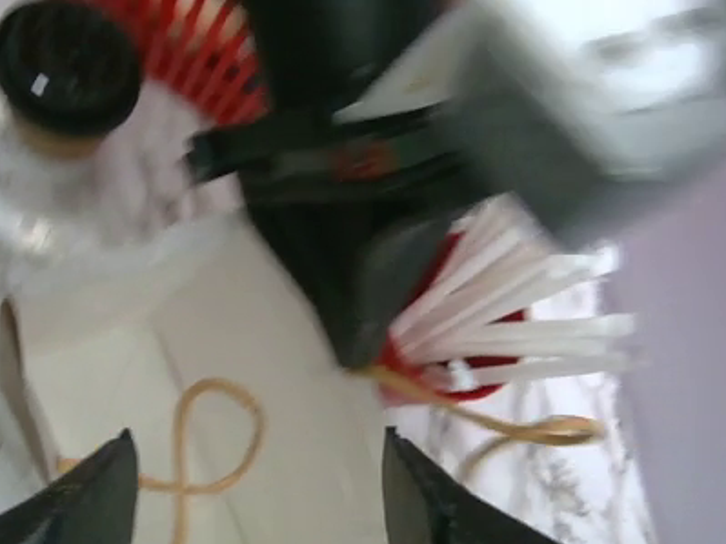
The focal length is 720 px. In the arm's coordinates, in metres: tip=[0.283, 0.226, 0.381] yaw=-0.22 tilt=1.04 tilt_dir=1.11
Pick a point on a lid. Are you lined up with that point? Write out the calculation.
Lid: at (68, 66)
Going straight down, the gripper lands at: (76, 454)
Error right in the image ≈ -0.020 m
Error up in the image ≈ 0.226 m
Image right, in the arm's axes = (cos(yaw), sin(yaw)) = (cos(-0.22), sin(-0.22)) = (0.976, -0.218)
Image up, in the arm's axes = (-sin(yaw), cos(yaw)) = (0.218, 0.976)
Move = error right × image right + error up × image up = -0.020 × (0.976, -0.218) + 0.226 × (0.218, 0.976) = (0.030, 0.225) m
New position = tip + move = (0.283, 0.226) + (0.030, 0.225) = (0.313, 0.451) m
Length of the move = √(0.030² + 0.225²) = 0.227 m
Lined up (within 0.02 m)? 0.227 ≥ 0.02, so no
